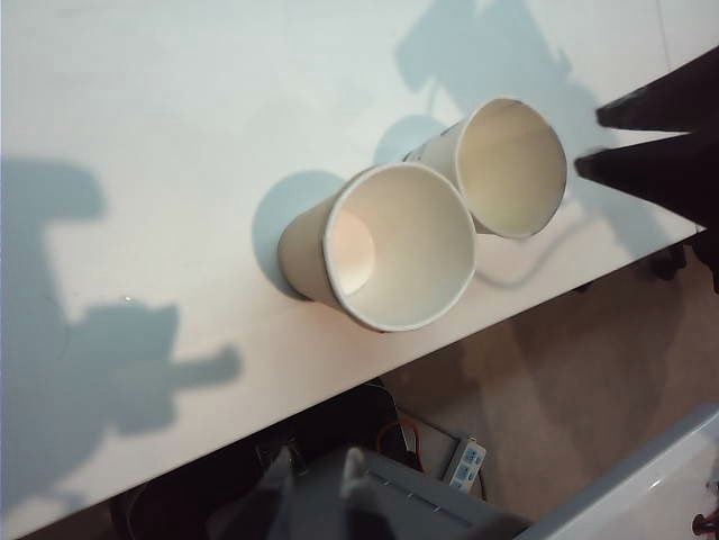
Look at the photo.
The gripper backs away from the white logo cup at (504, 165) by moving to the left.
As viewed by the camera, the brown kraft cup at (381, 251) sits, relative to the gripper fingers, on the right.
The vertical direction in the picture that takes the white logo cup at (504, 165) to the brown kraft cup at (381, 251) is down.
